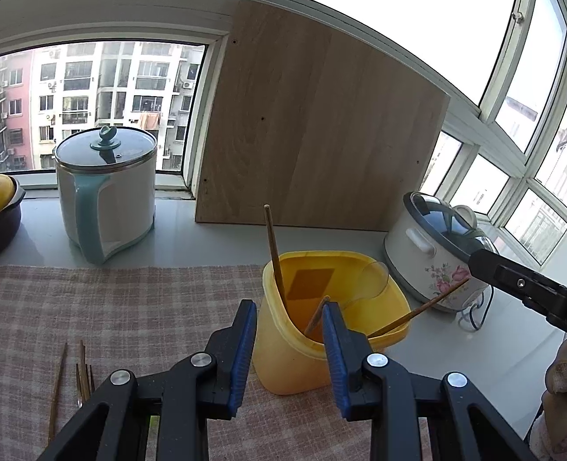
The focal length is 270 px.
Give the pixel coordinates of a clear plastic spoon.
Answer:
(375, 277)

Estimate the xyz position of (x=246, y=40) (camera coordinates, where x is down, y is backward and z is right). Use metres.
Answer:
(-0.304, -0.351, -0.059)

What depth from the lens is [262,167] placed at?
48.0cm

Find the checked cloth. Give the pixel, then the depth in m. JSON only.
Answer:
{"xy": [112, 306], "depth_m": 0.291}

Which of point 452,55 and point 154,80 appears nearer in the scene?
point 154,80

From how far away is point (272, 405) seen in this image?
10.24 inches

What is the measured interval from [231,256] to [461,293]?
431 millimetres

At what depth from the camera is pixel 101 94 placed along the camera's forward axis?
392 mm

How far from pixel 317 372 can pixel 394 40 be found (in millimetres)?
721

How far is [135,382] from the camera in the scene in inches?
2.49

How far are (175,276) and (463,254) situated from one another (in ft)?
1.535

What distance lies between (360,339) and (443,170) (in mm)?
1016

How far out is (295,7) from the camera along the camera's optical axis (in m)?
0.390

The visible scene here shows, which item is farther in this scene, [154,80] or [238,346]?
[154,80]

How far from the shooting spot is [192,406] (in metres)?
0.056

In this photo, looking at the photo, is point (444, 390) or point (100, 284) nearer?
point (444, 390)

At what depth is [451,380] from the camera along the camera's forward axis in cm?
6.0

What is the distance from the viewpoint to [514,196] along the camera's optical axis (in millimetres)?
1135

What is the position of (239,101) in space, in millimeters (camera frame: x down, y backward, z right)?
(-211, -404, -72)
